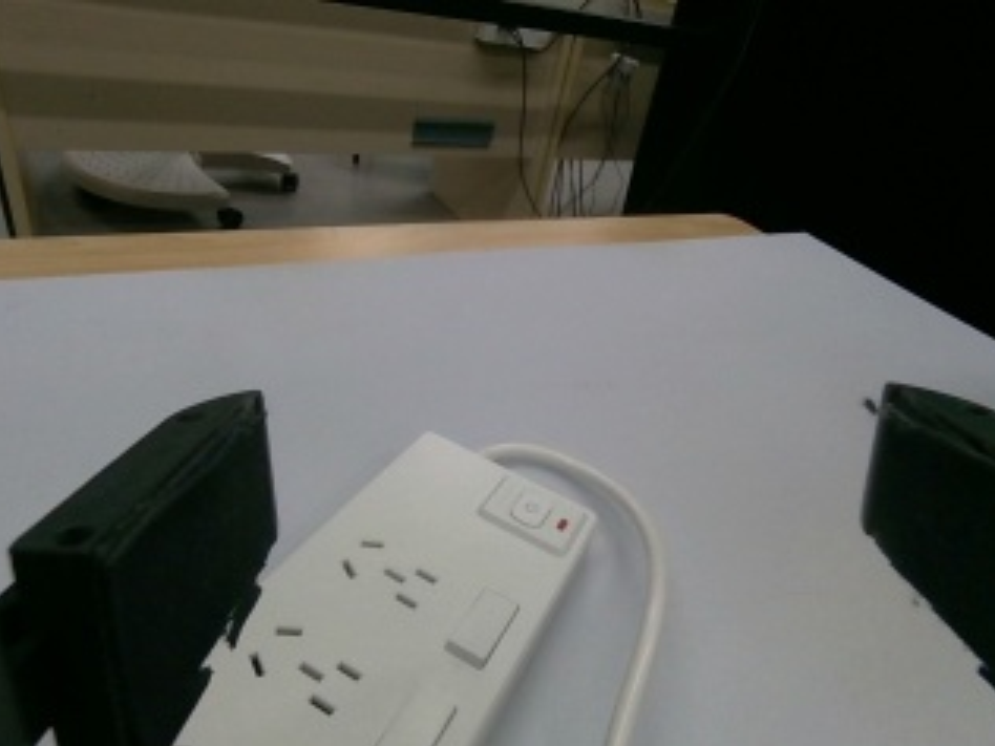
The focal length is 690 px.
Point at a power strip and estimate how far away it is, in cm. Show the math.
Pixel: (369, 668)
Endpoints: (276, 574), (506, 697)
Span in pixels = √((506 − 276)² + (697 − 574)²) = 261 px
Real span ≈ 8.5 cm
Distance = focal length × real span ÷ span in pixels = 690 × 8.5 ÷ 261 = 22.5 cm
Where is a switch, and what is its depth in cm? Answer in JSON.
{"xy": [477, 637], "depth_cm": 22.3}
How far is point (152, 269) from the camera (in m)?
0.452
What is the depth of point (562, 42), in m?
1.641
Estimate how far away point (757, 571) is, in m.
0.308
